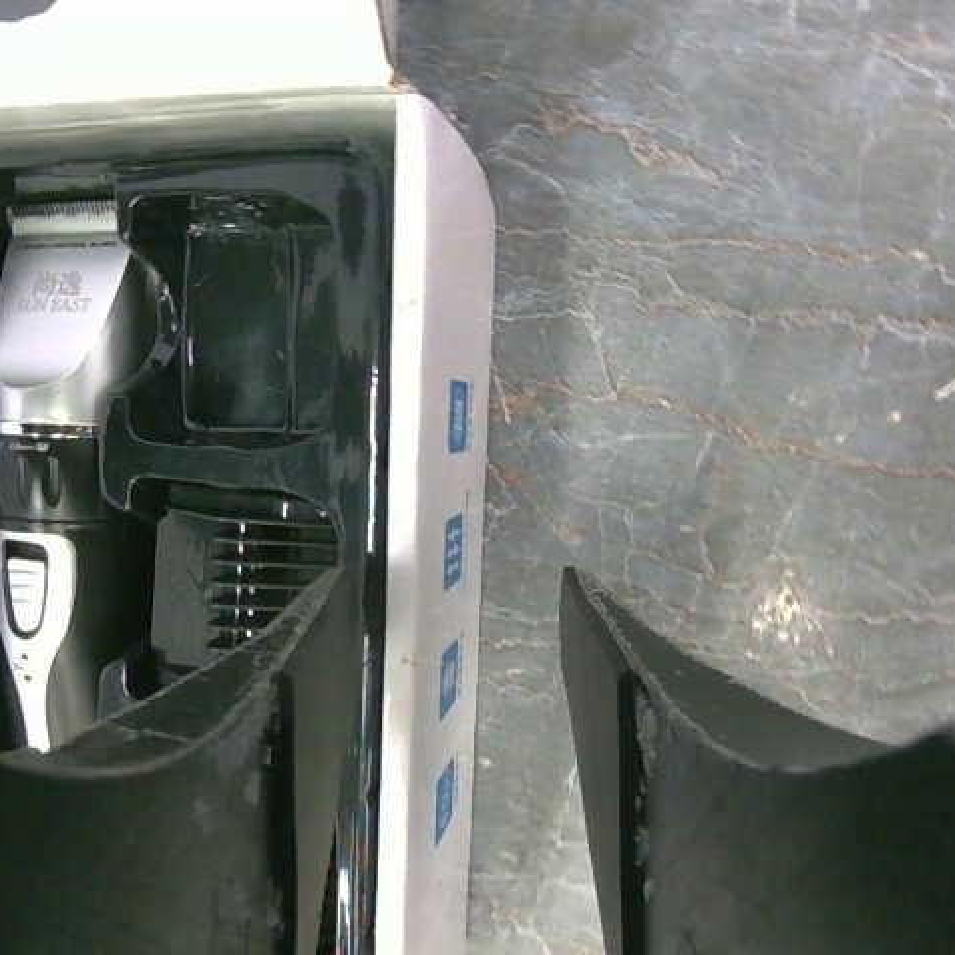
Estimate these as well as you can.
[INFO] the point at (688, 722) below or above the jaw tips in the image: below
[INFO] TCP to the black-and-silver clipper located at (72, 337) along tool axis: 63 millimeters
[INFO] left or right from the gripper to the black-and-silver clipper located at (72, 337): left
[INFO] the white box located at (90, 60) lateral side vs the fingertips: left
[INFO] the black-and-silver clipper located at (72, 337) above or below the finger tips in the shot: above
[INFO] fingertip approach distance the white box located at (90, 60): 86 millimeters
